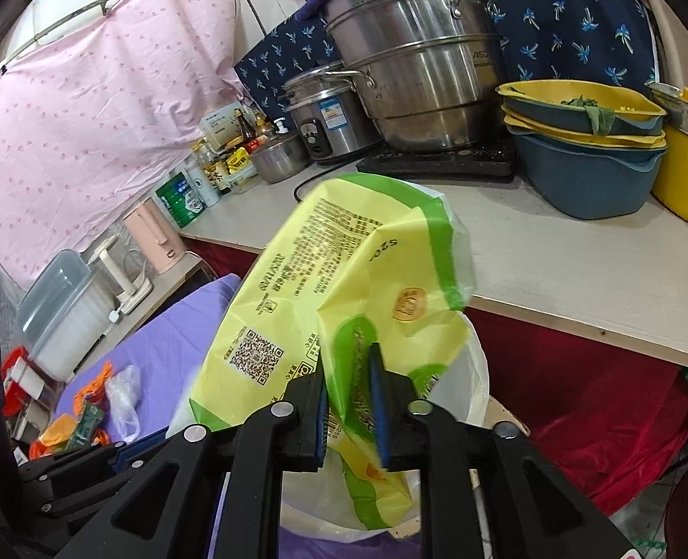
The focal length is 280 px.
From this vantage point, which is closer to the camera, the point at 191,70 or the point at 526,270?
the point at 526,270

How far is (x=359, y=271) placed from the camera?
117mm

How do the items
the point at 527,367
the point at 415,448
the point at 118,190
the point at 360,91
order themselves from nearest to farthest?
the point at 415,448 < the point at 527,367 < the point at 360,91 < the point at 118,190

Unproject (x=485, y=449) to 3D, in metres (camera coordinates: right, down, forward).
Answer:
(0.039, 0.047, 0.061)

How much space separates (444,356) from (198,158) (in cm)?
108.1

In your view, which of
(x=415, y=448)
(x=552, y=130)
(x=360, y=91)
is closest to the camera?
(x=415, y=448)

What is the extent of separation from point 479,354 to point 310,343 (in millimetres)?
142

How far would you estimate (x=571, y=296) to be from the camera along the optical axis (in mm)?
184

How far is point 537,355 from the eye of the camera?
0.22 m

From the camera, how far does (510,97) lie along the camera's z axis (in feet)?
0.74

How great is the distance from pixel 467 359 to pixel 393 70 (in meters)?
0.38

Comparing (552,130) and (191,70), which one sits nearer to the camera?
(552,130)

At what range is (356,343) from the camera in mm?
111

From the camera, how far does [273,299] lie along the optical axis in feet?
0.44

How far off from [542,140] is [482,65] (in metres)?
0.18

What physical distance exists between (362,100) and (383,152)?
10.7 cm

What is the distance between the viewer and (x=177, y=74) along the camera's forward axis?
772 mm

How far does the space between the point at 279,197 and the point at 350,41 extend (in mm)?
411

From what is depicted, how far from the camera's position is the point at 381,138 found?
646 mm

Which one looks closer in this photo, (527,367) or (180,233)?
(527,367)

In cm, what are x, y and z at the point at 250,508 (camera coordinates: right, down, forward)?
(-1.9, 4.6, 4.1)

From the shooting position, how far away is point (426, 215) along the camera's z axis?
12.0 cm

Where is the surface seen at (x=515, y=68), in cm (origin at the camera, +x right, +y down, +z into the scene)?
(41.7, -52.2, 45.5)
